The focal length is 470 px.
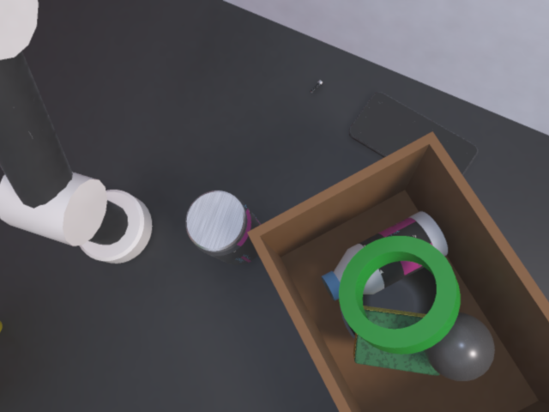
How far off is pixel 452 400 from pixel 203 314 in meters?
0.314

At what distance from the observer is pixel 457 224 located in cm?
48.6

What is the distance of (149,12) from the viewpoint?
722 millimetres

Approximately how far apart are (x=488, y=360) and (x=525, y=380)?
0.489 feet

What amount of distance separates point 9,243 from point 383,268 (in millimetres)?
519

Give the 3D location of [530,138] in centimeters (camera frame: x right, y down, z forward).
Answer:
(32.6, -8.6, 60.3)

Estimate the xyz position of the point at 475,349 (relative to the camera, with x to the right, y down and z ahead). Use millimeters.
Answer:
(182, 130, 429)

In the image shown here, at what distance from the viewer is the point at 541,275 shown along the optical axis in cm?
56.4

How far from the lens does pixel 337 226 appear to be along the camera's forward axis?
60.4 centimetres

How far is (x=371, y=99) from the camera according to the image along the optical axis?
63.4 cm

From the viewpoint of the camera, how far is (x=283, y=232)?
0.481 metres

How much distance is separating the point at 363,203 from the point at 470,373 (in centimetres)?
21.1

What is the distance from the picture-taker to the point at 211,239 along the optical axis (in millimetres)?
498

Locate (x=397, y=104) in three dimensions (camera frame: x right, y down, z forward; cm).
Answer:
(16.4, -13.5, 62.8)

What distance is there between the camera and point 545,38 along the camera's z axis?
32.28 inches

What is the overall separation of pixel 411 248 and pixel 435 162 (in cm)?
8.6

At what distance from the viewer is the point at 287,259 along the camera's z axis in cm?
60.5

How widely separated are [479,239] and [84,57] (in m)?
0.613
